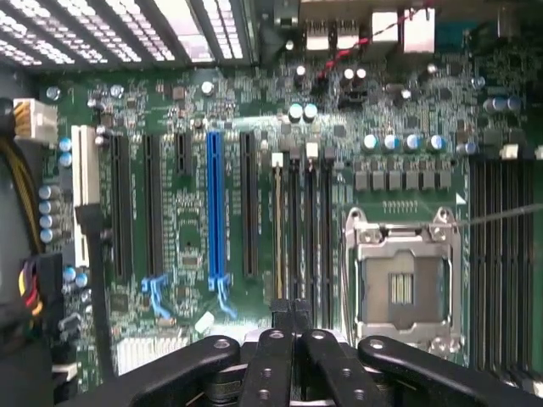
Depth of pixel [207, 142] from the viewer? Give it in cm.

20.7 centimetres

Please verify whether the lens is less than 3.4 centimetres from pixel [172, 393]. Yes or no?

No

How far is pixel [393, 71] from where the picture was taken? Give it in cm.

21.0 centimetres

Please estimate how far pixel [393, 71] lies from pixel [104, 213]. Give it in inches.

8.2 inches

